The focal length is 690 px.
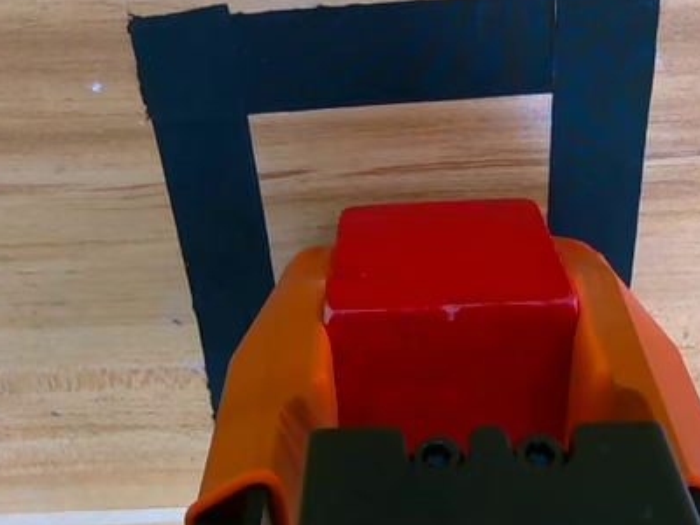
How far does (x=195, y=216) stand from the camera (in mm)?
154

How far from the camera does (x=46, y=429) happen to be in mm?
186

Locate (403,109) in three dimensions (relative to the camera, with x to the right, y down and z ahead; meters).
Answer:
(0.011, -0.031, 0.139)

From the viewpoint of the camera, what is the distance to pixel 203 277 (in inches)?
6.33

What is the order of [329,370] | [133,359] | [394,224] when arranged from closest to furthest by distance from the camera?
[329,370] → [394,224] → [133,359]

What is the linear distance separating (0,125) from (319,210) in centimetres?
6.8

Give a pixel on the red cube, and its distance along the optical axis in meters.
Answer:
(448, 321), 0.106 meters

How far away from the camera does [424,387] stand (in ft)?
0.372

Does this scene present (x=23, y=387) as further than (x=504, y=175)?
Yes

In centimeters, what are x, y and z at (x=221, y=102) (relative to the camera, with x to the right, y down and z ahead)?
(-2.6, -3.3, 14.1)

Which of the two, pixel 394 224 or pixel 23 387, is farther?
pixel 23 387

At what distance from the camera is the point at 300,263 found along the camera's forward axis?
0.129m

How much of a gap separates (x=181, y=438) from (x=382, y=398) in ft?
0.289

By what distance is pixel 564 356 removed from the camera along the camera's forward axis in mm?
109

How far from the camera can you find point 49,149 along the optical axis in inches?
5.85

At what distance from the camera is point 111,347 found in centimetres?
17.2

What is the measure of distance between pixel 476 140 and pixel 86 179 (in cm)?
8.4

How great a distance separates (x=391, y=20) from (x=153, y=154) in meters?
0.057
